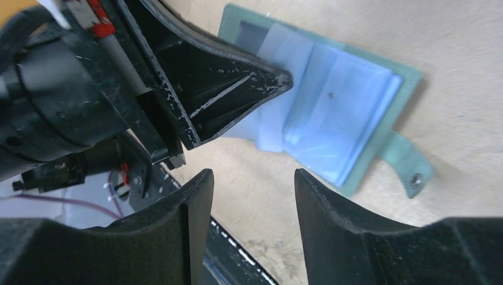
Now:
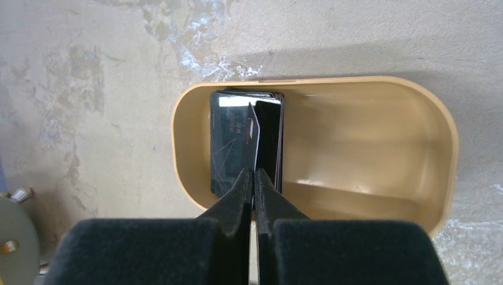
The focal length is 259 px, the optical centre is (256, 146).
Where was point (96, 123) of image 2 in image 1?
out of view
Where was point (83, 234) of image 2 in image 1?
on the gripper
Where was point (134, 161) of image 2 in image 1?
out of view
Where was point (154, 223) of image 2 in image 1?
on the gripper
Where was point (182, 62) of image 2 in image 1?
out of view
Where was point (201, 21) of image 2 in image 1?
out of view
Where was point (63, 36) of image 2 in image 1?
out of view
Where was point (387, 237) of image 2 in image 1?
on the gripper
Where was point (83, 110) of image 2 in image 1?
out of view
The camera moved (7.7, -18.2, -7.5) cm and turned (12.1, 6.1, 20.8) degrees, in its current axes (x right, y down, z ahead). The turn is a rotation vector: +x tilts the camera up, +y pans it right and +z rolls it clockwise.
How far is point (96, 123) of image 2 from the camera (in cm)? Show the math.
In image 1: out of view, so can't triangulate
Estimated depth ≈ 33.6 cm
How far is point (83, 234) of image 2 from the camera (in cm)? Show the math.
In image 1: it moves with the camera, so can't triangulate
Estimated depth ≈ 3.3 cm
